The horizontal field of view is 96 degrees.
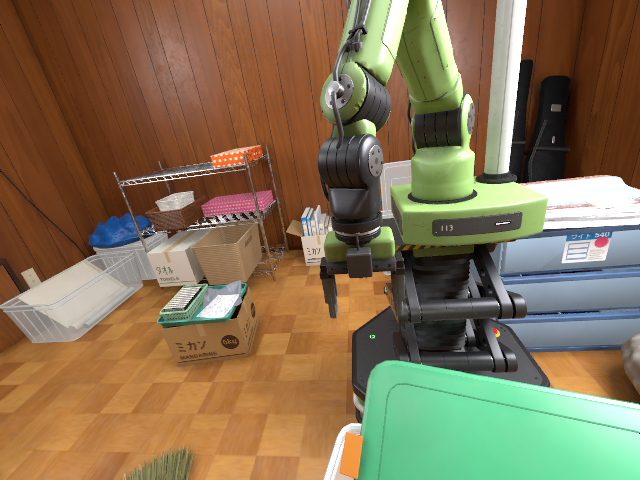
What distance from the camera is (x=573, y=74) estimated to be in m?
1.714

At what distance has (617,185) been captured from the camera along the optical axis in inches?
39.66

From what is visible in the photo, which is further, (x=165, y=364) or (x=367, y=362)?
(x=165, y=364)

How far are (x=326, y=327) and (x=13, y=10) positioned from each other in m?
2.829

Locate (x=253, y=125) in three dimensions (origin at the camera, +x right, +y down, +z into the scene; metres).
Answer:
(-0.466, -0.803, 2.023)

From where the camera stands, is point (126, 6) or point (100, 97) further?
point (100, 97)

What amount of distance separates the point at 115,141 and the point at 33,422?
6.000 feet

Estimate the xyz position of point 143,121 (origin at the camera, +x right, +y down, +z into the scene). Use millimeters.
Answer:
(-1279, -859, 2091)

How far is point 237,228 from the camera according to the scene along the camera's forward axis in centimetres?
211.8

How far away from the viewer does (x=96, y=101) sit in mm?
2070

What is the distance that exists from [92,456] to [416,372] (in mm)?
1219

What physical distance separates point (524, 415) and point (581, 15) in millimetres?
2253

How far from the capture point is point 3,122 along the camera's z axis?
1.767m

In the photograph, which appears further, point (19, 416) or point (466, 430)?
point (19, 416)

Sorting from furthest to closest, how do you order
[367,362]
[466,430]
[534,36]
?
[534,36] > [367,362] > [466,430]

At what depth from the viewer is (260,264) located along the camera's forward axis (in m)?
2.218

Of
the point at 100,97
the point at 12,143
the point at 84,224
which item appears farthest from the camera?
the point at 84,224

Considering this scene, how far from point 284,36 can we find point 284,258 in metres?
1.483

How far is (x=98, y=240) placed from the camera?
2061mm

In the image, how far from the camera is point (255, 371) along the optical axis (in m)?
1.247

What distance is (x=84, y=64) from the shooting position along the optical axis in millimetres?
1979

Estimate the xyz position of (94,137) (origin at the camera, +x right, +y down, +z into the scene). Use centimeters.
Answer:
(-170.2, -77.3, 217.8)

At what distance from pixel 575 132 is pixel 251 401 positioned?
2293 millimetres
